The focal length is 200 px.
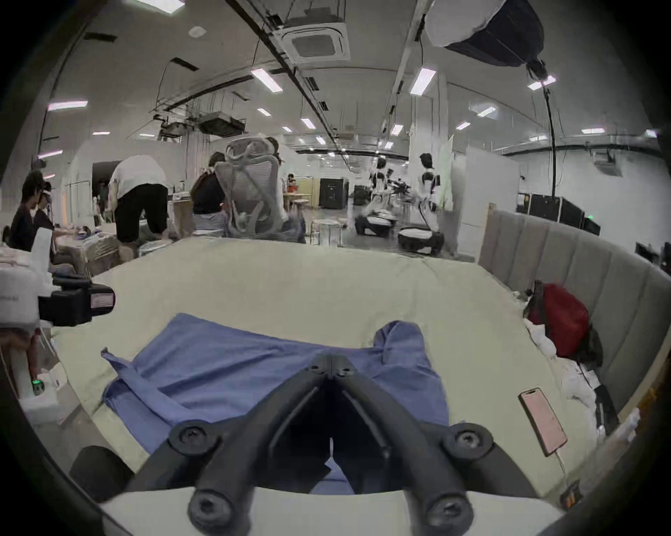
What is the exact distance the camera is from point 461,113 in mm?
4382

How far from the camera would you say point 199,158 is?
214.25 inches

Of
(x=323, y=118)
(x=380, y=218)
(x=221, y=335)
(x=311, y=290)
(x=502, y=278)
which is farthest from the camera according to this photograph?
(x=323, y=118)

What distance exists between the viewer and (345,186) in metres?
6.73

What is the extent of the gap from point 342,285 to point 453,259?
2711 millimetres

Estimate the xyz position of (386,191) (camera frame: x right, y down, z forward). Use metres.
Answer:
(0.925, -1.396, 3.385)

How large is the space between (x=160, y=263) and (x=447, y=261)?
1.52m

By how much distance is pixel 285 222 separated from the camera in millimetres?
1526

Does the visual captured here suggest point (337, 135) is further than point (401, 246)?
Yes

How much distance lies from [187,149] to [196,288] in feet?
26.35

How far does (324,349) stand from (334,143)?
806.9 centimetres

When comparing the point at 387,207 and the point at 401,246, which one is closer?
the point at 401,246

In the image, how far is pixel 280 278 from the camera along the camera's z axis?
26.91 inches

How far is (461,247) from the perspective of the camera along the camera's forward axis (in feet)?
8.83

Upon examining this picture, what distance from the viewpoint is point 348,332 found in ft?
1.46

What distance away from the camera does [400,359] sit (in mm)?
321

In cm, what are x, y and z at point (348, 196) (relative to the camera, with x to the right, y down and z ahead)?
(47.9, -258.1, 682.5)

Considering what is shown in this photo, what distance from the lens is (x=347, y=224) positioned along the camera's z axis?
14.655ft

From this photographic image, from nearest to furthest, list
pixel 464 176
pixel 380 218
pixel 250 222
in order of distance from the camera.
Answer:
1. pixel 250 222
2. pixel 464 176
3. pixel 380 218

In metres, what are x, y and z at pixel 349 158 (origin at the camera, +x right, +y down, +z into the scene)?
(0.526, -4.092, 6.722)

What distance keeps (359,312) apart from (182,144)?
8.54m

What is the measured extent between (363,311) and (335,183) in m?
6.93

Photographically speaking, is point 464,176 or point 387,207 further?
point 387,207
